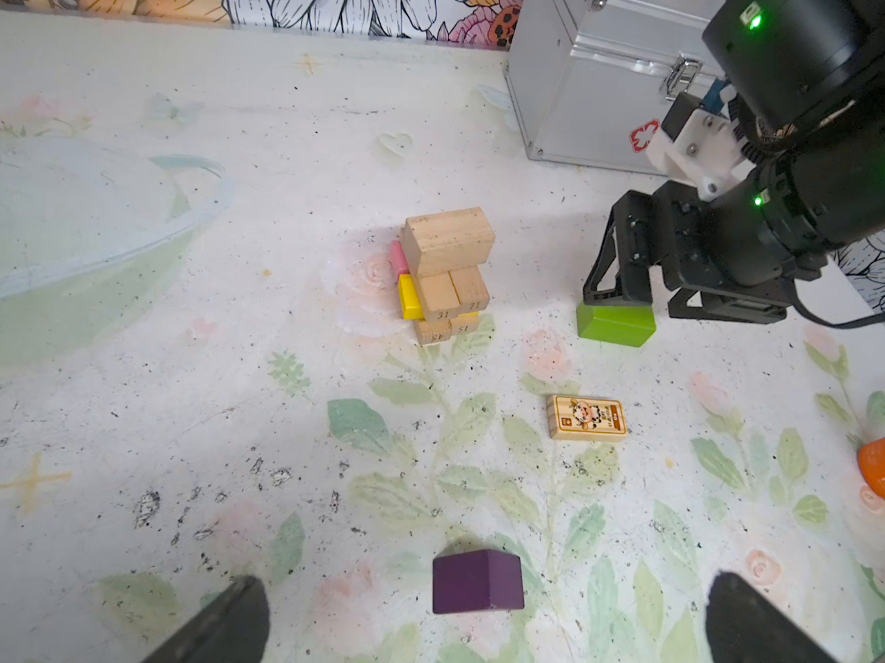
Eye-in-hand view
the purple block camera distance: 0.264 m
the purple block at (477, 580) / the table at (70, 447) distance: 0.246 m
length of the purple block: 0.056 m
